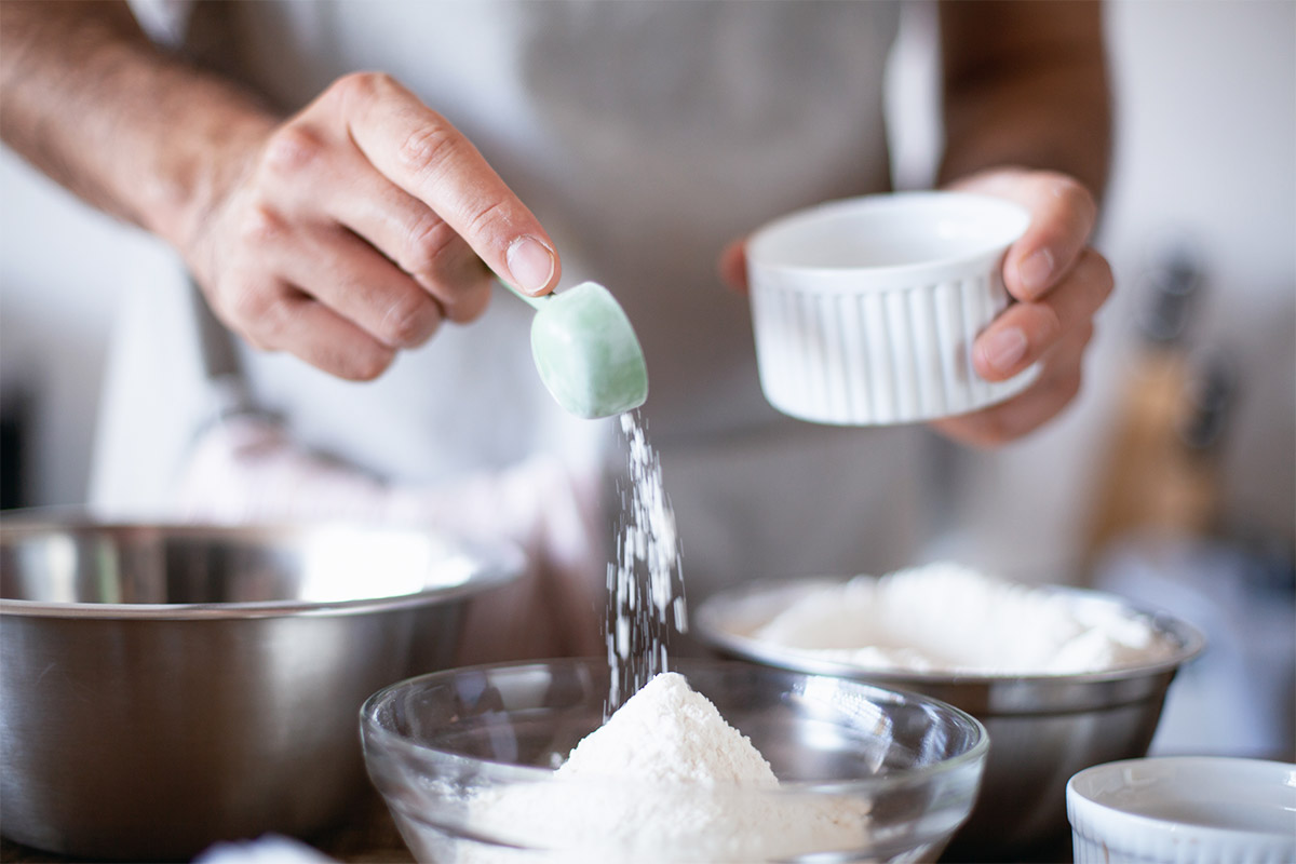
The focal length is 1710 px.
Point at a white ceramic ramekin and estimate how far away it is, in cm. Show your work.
Position in the image: (881, 306)
Edge pixels: (757, 352), (1029, 220)
Apparent size = √((1029 - 757)² + (352 - 220)²) = 302 px
Physical size ≈ 9.9 cm
Depth = focal length × physical size / apparent size = 1710 × 9.9 / 302 = 56.1 cm
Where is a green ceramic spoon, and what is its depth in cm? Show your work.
Position in the image: (588, 351)
Edge pixels: (552, 294), (622, 410)
Apparent size = √((622 - 552)² + (410 - 294)²) = 135 px
Physical size ≈ 3.8 cm
Depth = focal length × physical size / apparent size = 1710 × 3.8 / 135 = 48.1 cm
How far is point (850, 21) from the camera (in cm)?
70.8
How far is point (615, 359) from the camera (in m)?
0.47
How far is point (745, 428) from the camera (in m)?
0.73
